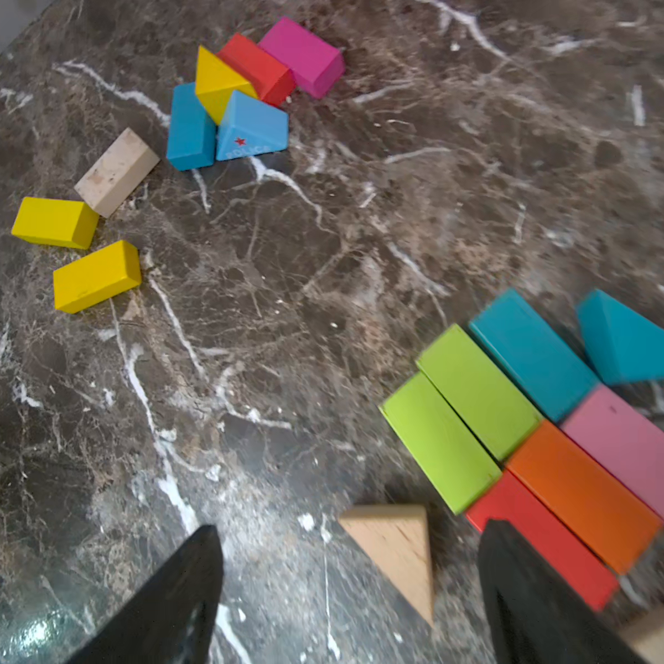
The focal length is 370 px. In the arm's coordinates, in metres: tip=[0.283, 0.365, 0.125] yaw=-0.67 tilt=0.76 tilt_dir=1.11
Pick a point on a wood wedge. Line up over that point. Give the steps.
Wood wedge: pixel (393, 545)
Spot straight below the gripper: (394, 490)
Offset right in the image ≈ 0.002 m
Offset up in the image ≈ -0.019 m
Image right, in the arm's axes = (cos(yaw), sin(yaw)) = (cos(-0.67), sin(-0.67)) = (0.784, -0.621)
Image up, in the arm's axes = (-sin(yaw), cos(yaw)) = (0.621, 0.784)
Move = offset right × image right + offset up × image up = 0.002 × (0.784, -0.621) + (-0.019) × (0.621, 0.784) = (-0.010, -0.016) m
Target = tip + move = (0.283, 0.365) + (-0.010, -0.016) = (0.273, 0.349) m
Length of the move = √((-0.010)² + (-0.016)²) = 0.019 m
Lined up already (within 0.02 m)? 0.019 < 0.02, so yes
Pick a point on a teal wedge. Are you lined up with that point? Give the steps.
Teal wedge: pixel (628, 345)
Spot straight below the gripper: (394, 490)
Offset right in the image ≈ 0.108 m
Offset up in the image ≈ 0.063 m
Image right, in the arm's axes = (cos(yaw), sin(yaw)) = (cos(-0.67), sin(-0.67)) = (0.784, -0.621)
Image up, in the arm's axes = (-sin(yaw), cos(yaw)) = (0.621, 0.784)
Move = offset right × image right + offset up × image up = 0.108 × (0.784, -0.621) + 0.063 × (0.621, 0.784) = (0.124, -0.018) m
Target = tip + move = (0.283, 0.365) + (0.124, -0.018) = (0.407, 0.347) m
Length of the move = √(0.124² + (-0.018)²) = 0.125 m
Lined up (within 0.02 m)? 0.125 ≥ 0.02, so no
